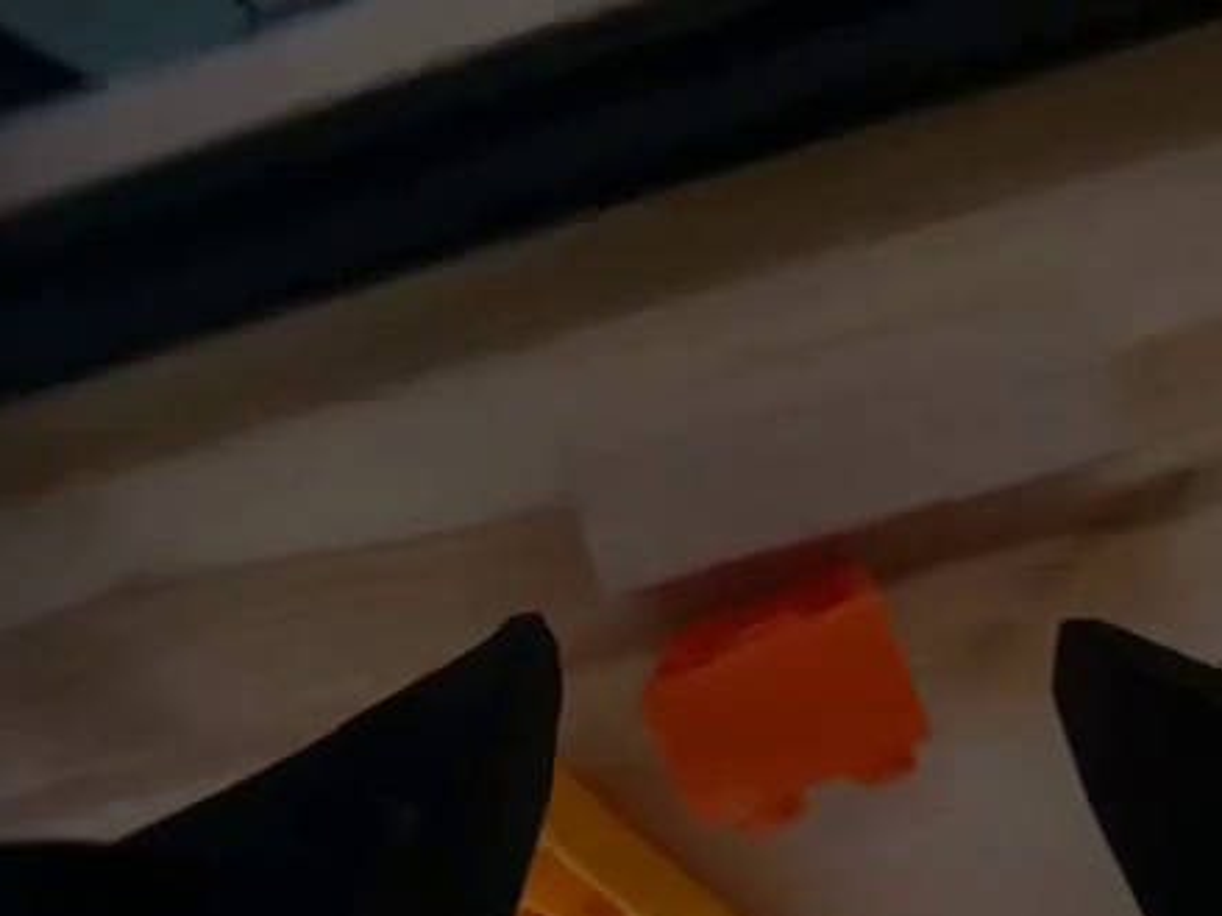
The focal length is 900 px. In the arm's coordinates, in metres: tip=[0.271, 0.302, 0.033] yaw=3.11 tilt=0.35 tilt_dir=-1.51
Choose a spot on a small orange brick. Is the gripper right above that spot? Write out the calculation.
Small orange brick: at (789, 700)
Going straight down, the gripper lands at: (821, 665)
Offset right in the image ≈ -0.004 m
Offset up in the image ≈ -0.004 m
Image right, in the arm's axes = (cos(yaw), sin(yaw)) = (cos(3.11), sin(3.11)) = (-1.000, 0.032)
Image up, in the arm's axes = (-sin(yaw), cos(yaw)) = (-0.032, -1.000)
Move = offset right × image right + offset up × image up = -0.004 × (-1.000, 0.032) + (-0.004) × (-0.032, -1.000) = (0.004, 0.004) m
Goal = tip + move = (0.271, 0.302) + (0.004, 0.004) = (0.275, 0.306) m
Length of the move = √(0.004² + 0.004²) = 0.006 m
Lined up (within 0.02 m)? 0.006 < 0.02, so yes
